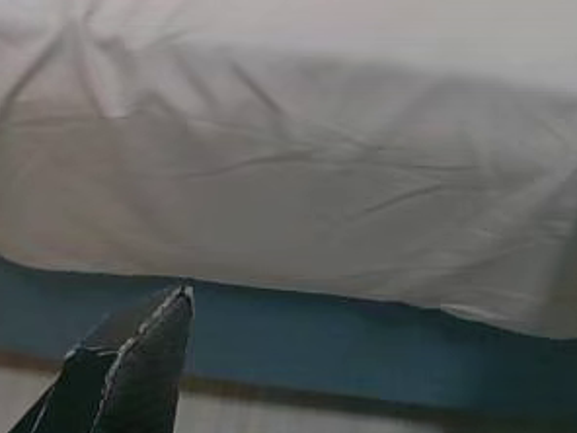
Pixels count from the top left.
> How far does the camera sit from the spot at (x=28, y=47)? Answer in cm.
31 centimetres
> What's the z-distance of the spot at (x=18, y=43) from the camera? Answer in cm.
31 centimetres
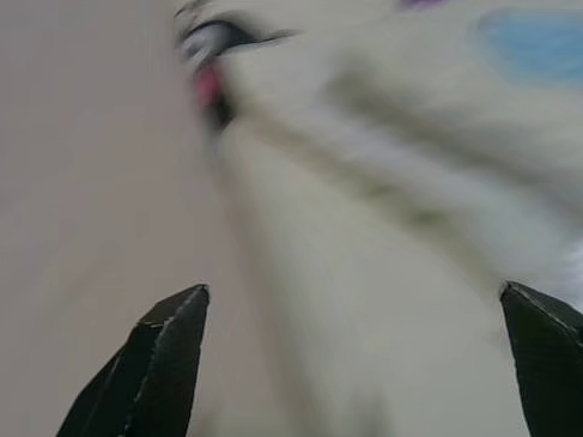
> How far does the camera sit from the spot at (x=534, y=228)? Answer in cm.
24 centimetres
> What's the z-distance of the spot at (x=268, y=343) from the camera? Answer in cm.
28 centimetres
